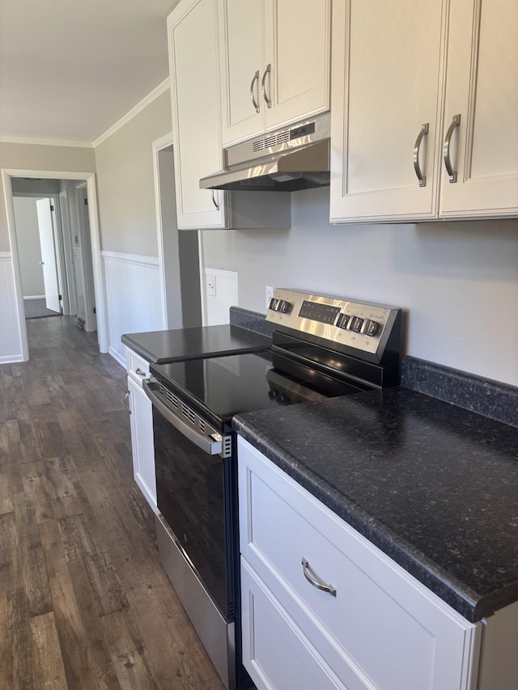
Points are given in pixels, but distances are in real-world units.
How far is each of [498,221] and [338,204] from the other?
1.25 ft

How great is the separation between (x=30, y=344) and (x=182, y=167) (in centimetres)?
495

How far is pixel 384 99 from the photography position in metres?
1.15

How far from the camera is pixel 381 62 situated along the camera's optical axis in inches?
45.1

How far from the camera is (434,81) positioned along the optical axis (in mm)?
1016

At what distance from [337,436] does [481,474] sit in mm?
313

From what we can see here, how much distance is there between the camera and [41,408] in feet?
13.3

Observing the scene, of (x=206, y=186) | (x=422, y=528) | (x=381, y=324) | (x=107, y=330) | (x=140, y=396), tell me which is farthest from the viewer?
(x=107, y=330)

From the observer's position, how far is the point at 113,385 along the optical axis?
468 centimetres

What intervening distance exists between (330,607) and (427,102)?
102cm

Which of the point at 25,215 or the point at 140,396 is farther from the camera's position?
the point at 25,215

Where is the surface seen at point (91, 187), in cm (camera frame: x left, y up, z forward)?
(185, 175, 570)

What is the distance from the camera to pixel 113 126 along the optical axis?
477 cm

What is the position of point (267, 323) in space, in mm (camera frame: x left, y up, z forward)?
(-35, 87, 2125)

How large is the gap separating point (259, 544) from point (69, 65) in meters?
2.94

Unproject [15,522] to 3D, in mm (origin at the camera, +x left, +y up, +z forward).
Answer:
(1167, -855, 2473)

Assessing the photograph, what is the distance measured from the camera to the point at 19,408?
407 cm

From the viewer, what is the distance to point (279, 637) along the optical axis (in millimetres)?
1246

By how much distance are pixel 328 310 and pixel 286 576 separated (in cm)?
89

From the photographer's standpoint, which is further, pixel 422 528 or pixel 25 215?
pixel 25 215

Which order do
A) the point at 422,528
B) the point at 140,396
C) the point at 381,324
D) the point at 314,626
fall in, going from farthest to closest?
1. the point at 140,396
2. the point at 381,324
3. the point at 314,626
4. the point at 422,528

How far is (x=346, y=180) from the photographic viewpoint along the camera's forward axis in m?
1.29

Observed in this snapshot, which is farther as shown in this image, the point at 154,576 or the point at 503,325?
the point at 154,576
